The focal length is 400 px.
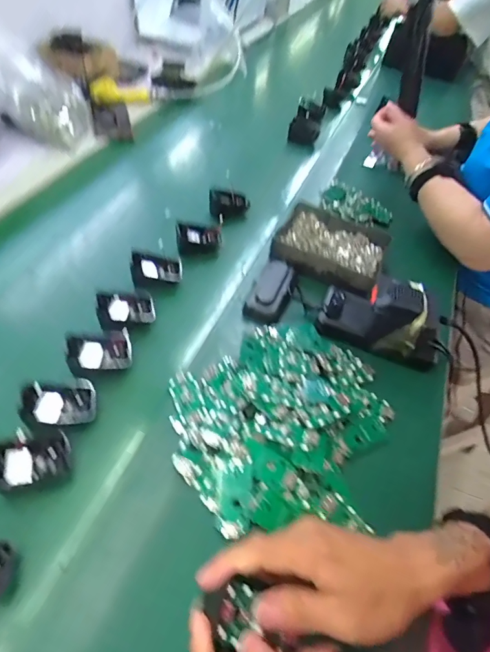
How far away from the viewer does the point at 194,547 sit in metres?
0.373

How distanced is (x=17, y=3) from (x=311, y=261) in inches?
42.96

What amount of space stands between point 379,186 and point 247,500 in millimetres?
702

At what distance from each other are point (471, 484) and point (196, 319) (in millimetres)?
1040

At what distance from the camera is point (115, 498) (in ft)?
1.254

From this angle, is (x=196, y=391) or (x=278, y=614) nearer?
(x=278, y=614)

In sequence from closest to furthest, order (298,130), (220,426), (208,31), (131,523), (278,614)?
(278,614), (131,523), (220,426), (298,130), (208,31)

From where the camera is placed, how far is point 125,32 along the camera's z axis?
115.1 centimetres

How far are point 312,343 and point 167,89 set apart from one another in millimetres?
767

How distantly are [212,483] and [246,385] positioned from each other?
0.340 feet

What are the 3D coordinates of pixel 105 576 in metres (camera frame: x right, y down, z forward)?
(-0.119, 0.213, 0.345)

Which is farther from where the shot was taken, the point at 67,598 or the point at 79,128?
the point at 79,128

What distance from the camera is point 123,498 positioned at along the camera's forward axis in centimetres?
38.2

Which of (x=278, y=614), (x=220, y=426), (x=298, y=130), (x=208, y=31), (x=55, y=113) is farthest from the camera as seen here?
(x=208, y=31)

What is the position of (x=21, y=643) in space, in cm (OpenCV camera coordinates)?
(-16.6, 23.7, 30.1)

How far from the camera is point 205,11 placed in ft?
3.668

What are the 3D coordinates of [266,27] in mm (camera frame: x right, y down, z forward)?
(82, -1137, 1539)

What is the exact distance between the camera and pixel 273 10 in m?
1.490

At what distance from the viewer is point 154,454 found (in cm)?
40.6

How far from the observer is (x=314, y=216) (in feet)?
2.107

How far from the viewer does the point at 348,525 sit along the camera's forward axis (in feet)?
1.246

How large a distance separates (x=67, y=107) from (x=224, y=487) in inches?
30.09

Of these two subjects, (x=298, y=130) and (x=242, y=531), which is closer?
(x=242, y=531)
